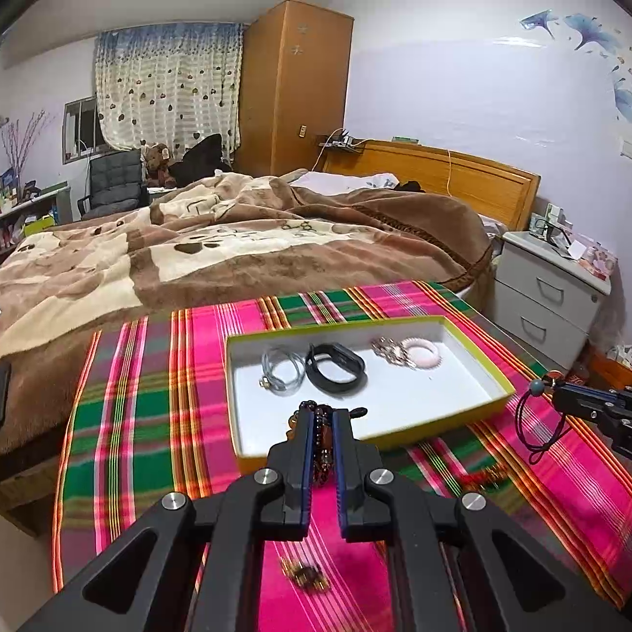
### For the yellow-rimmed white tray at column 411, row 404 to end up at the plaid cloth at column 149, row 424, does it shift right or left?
left

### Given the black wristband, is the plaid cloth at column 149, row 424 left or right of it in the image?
left

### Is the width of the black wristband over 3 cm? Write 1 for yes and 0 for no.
1

